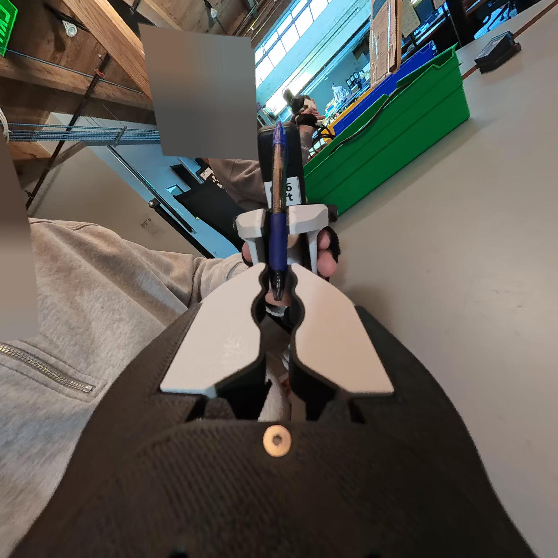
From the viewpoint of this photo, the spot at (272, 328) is 33.9 centimetres away.
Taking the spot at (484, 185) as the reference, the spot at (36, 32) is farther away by 222.6 centimetres.
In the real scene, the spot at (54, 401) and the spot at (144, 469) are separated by 21.8 centimetres, point to point.
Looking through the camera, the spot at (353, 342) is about 8.0 centimetres away.
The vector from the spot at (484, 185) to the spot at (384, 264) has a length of 12.3 centimetres.
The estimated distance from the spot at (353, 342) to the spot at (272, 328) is 26.7 centimetres.
